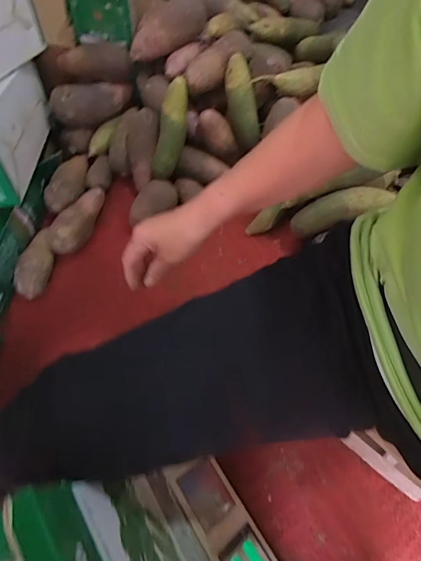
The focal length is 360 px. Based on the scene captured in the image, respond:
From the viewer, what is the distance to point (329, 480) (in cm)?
56.6

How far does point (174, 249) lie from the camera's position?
39.1cm

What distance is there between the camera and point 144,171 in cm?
77.4

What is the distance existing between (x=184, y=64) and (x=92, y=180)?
12.62 inches

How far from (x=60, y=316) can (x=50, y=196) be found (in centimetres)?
25.6

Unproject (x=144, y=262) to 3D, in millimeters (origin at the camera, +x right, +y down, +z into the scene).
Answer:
(-79, -21, 426)

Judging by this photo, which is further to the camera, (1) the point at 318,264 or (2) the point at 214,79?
(2) the point at 214,79

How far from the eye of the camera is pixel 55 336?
2.242 ft

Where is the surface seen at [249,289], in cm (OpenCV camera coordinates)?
(4.1, 1.0, 37.3)

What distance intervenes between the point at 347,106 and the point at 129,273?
0.28m

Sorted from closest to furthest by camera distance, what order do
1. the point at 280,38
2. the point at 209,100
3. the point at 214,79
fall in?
the point at 214,79
the point at 209,100
the point at 280,38

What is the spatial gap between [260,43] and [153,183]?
1.514 feet

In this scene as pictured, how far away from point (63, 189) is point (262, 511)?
70.6cm

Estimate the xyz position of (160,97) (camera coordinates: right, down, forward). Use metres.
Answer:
(-0.106, -0.389, 0.753)

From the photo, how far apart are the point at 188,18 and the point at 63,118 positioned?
1.129ft

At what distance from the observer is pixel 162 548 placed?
0.37m

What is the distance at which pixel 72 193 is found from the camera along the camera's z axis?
76.5 cm

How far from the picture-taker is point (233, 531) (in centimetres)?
50.4

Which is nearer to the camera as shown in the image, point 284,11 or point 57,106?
point 57,106

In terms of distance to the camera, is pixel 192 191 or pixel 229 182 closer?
pixel 229 182

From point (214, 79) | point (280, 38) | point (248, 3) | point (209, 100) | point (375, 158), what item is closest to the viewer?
point (375, 158)

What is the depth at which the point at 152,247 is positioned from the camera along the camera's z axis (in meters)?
0.40

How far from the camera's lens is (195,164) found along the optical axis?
784mm
